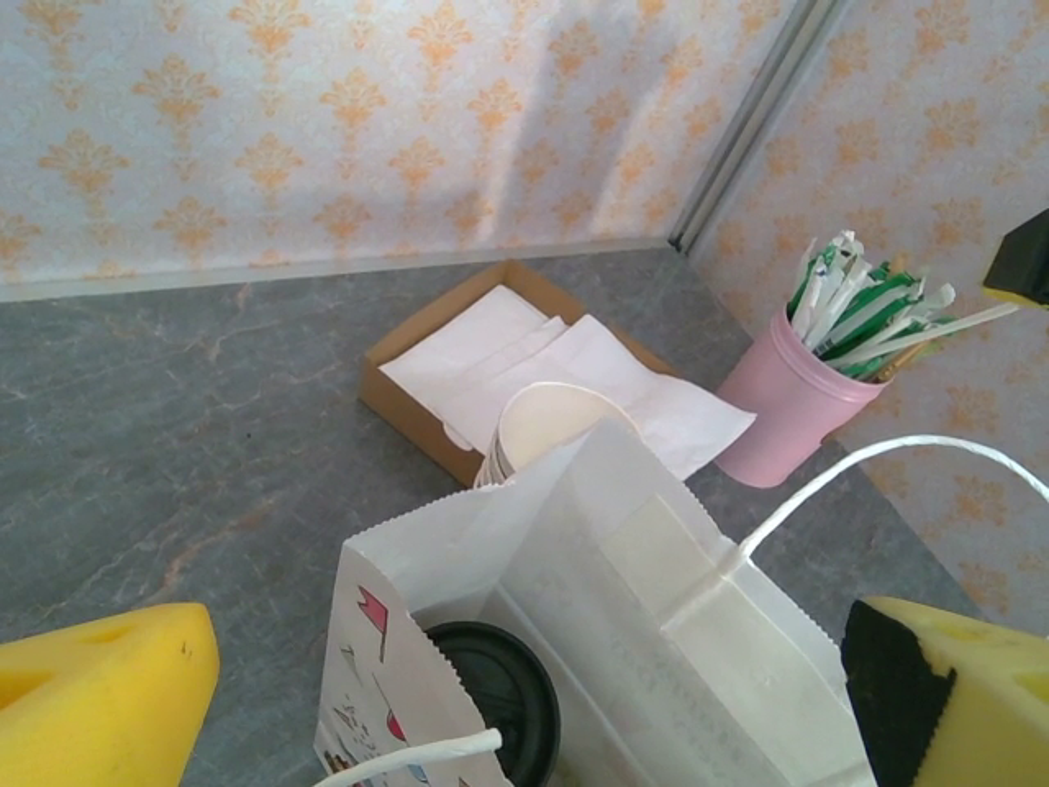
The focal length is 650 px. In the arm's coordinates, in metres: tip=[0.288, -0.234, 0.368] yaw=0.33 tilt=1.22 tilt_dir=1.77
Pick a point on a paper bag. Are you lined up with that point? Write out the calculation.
Paper bag: pixel (685, 684)
Going straight down, the gripper lands at: (418, 765)
Offset right in the image ≈ 0.119 m
Offset up in the image ≈ 0.053 m
Image right, in the arm's axes = (cos(yaw), sin(yaw)) = (cos(0.33), sin(0.33)) = (0.946, 0.324)
Image up, in the arm's axes = (-sin(yaw), cos(yaw)) = (-0.324, 0.946)
Move = offset right × image right + offset up × image up = 0.119 × (0.946, 0.324) + 0.053 × (-0.324, 0.946) = (0.095, 0.089) m
New position = tip + move = (0.288, -0.234) + (0.095, 0.089) = (0.383, -0.145) m
Length of the move = √(0.095² + 0.089²) = 0.130 m
Lined up (within 0.02 m)? 0.130 ≥ 0.02, so no
